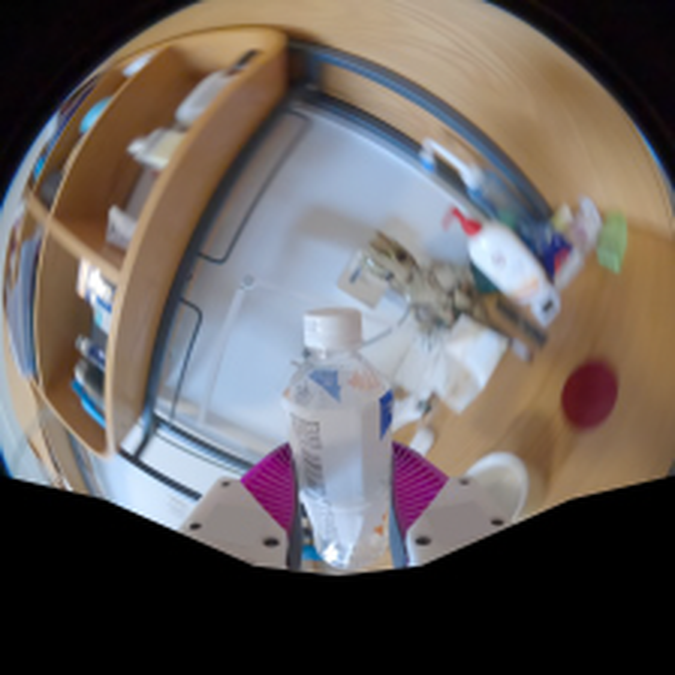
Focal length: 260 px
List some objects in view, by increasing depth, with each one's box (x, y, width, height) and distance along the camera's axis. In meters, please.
1. white bowl: [464, 452, 66, 69]; 0.214 m
2. white paper: [395, 316, 111, 97]; 0.359 m

